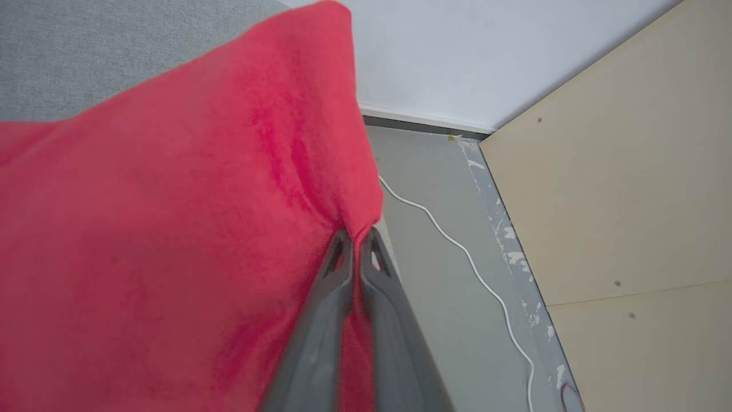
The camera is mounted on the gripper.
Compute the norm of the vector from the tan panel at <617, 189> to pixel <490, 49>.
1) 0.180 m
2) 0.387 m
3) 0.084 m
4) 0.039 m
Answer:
2
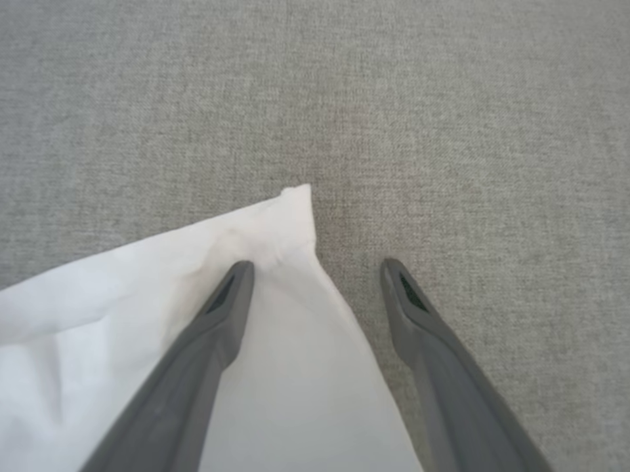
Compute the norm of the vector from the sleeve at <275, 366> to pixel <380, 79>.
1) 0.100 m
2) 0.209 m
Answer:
1
